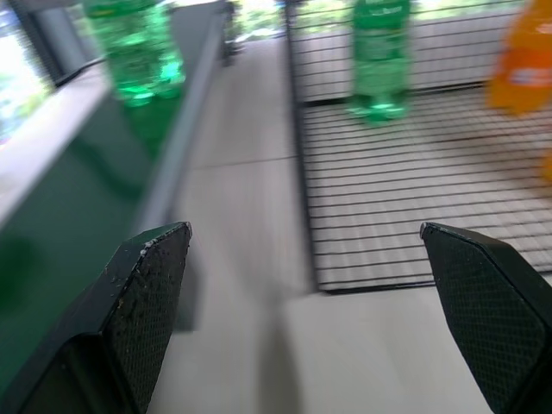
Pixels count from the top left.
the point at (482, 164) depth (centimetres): 29
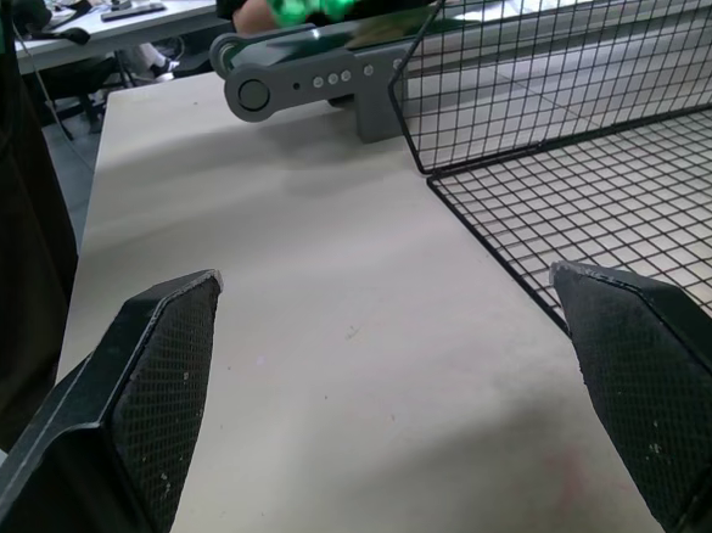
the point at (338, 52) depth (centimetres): 34
